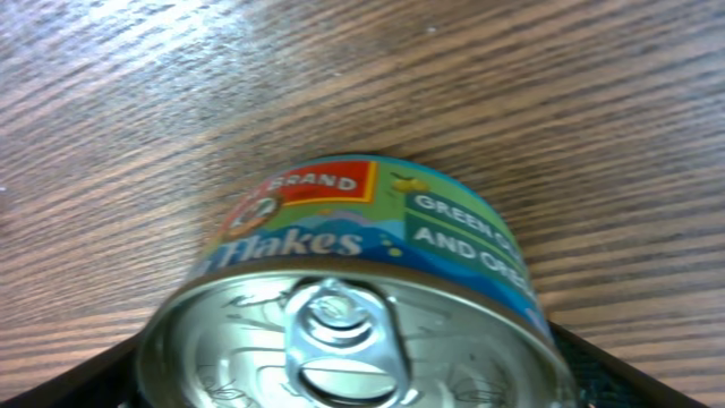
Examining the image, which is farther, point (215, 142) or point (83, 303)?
point (83, 303)

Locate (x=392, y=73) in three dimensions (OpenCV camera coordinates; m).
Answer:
(0.006, -0.022, 0.063)

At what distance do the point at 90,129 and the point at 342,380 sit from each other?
0.239 feet

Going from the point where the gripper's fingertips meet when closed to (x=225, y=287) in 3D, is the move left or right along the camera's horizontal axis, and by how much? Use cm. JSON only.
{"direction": "left", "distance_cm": 2.1}

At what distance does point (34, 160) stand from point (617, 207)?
12.6 cm

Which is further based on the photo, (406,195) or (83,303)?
(83,303)

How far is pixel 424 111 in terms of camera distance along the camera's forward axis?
0.215ft

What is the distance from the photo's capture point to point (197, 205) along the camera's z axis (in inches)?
3.33

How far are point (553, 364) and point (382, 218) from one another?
38mm

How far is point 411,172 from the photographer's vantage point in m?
0.069

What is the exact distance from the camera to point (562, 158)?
6.7cm

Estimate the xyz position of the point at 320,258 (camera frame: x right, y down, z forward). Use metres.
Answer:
(-0.006, 0.008, 0.055)

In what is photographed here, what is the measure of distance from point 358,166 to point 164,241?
57 millimetres

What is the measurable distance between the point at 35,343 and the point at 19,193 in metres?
0.073

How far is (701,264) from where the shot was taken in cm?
7.7

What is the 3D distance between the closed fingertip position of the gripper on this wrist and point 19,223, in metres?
0.094

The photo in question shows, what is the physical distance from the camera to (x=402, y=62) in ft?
0.202

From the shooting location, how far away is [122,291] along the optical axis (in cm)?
10.6

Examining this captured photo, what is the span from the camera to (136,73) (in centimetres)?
6.8

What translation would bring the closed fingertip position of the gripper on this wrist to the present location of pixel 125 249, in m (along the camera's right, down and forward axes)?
(-0.061, -0.023, 0.001)

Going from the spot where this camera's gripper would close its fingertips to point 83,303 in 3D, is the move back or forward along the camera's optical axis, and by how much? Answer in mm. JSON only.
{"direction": "forward", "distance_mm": 17}

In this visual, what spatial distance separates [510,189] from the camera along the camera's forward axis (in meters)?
0.072

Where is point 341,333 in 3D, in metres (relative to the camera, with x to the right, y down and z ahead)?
(-0.003, 0.022, 0.062)

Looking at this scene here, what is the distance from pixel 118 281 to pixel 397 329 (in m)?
0.087
